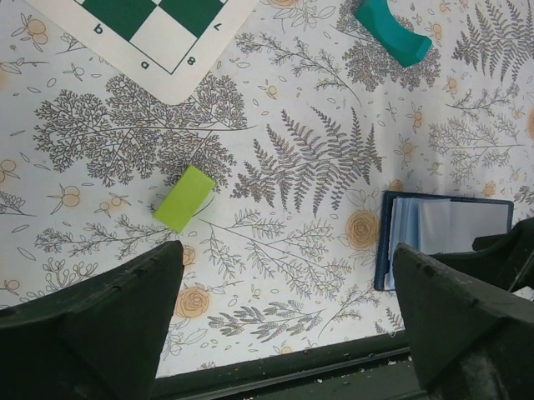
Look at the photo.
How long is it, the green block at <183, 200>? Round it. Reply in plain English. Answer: End to end, the green block at <183, 200> spans about 0.05 m.
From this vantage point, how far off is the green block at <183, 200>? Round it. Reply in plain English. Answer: The green block at <183, 200> lies at roughly 0.28 m from the camera.
